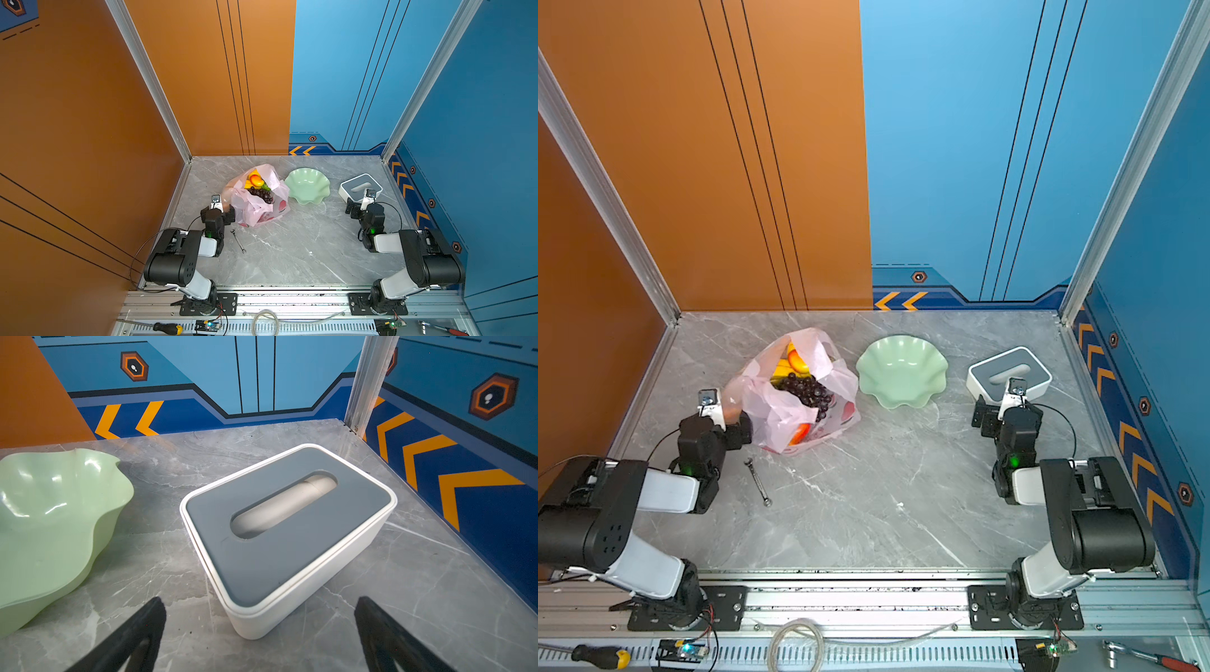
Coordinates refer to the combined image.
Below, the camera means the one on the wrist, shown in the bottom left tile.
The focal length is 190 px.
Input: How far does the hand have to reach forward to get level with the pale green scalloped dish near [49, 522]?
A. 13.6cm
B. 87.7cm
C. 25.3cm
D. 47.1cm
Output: A
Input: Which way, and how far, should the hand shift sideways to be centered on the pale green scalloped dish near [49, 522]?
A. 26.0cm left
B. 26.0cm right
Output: A
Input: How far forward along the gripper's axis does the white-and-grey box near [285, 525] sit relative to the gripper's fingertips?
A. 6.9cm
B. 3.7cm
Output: A
